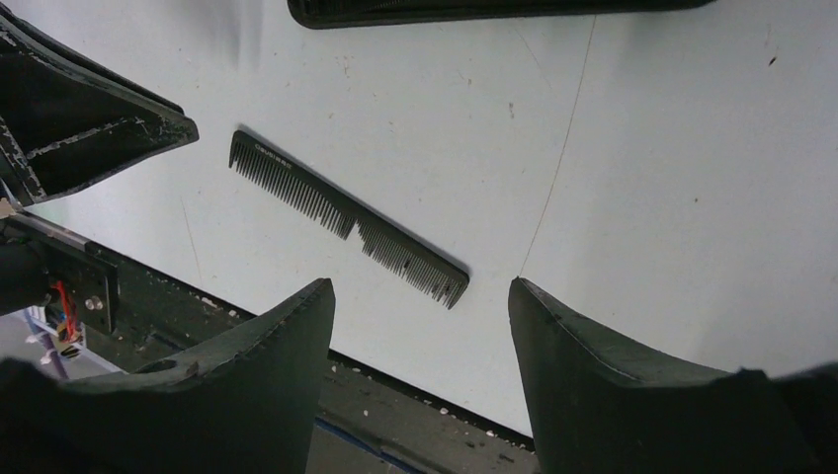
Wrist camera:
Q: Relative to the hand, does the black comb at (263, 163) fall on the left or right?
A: Should be left.
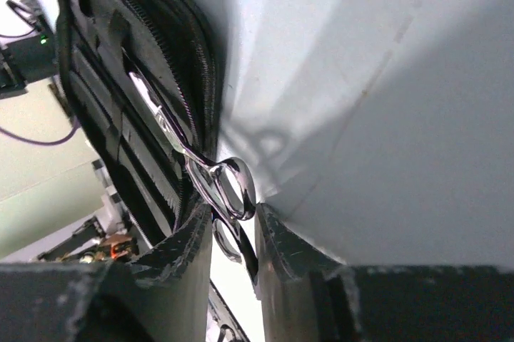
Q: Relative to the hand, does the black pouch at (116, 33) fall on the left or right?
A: Should be left.
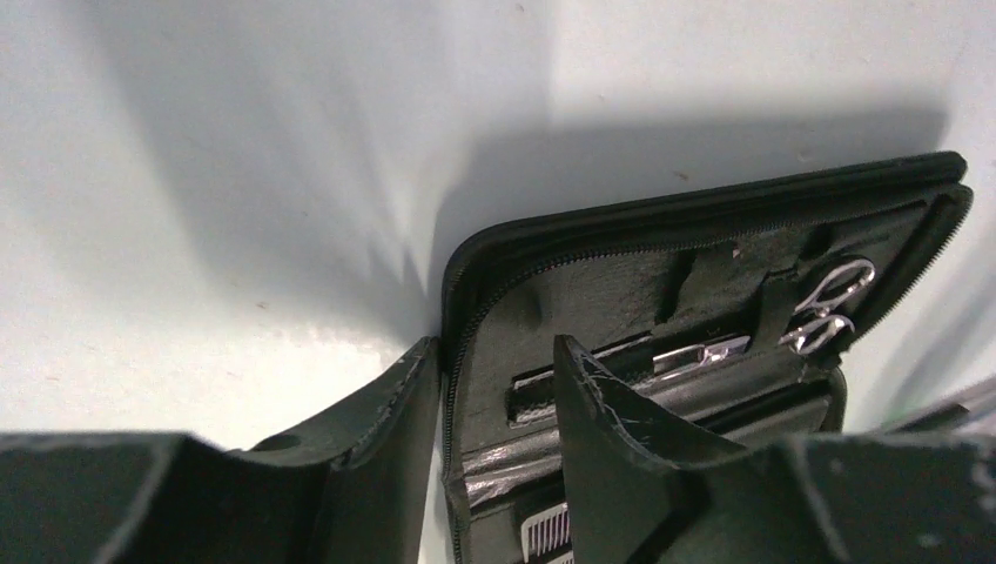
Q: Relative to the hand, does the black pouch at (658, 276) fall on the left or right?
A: Should be right.
